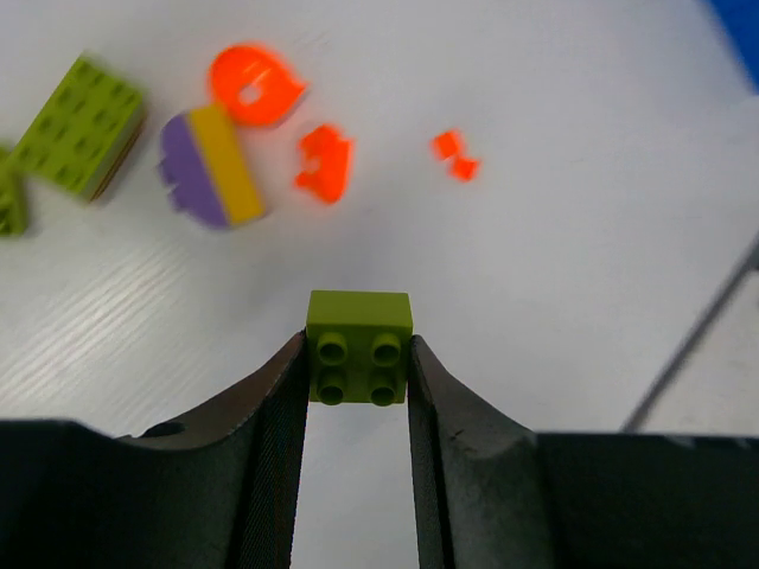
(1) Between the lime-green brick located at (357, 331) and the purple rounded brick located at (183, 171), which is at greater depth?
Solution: The purple rounded brick is further.
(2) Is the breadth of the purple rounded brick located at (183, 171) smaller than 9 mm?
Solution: No
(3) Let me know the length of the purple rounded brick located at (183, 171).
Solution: It measures roughly 5 cm.
